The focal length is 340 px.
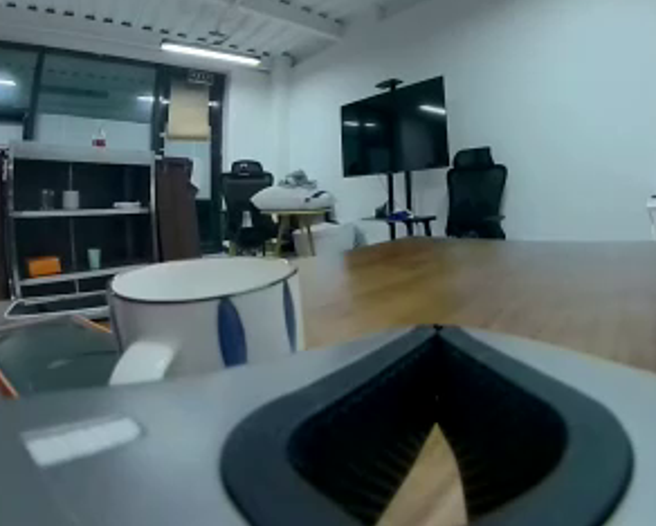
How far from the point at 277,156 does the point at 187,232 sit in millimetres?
3034

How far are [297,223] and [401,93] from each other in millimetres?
1812

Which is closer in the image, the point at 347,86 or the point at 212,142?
the point at 347,86

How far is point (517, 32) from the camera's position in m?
1.883

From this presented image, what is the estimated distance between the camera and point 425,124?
2.361 metres

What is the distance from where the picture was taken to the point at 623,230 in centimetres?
164.4

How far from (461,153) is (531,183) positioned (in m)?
0.603

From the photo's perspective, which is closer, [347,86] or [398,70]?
[398,70]

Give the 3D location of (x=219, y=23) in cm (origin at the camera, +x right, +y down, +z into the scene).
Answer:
(-149.3, -269.7, 350.2)

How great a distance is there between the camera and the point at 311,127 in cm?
436.0

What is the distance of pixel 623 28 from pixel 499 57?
0.997 metres

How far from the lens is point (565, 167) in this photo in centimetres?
187.5

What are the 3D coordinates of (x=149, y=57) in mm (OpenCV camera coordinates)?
(-2628, -2559, 4106)

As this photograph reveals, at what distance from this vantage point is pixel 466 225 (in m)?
2.348

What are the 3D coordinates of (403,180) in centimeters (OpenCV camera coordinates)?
(66.9, -73.7, 299.4)

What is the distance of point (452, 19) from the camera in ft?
7.641

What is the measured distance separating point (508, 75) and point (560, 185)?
0.973 m

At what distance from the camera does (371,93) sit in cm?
331.6

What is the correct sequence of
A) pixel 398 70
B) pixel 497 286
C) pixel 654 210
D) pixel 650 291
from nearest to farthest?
pixel 650 291
pixel 497 286
pixel 654 210
pixel 398 70

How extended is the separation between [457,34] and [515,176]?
1409 mm

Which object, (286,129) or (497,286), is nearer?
(497,286)

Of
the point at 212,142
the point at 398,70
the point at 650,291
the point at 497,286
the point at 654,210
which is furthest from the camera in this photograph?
the point at 212,142

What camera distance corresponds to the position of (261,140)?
4810 mm
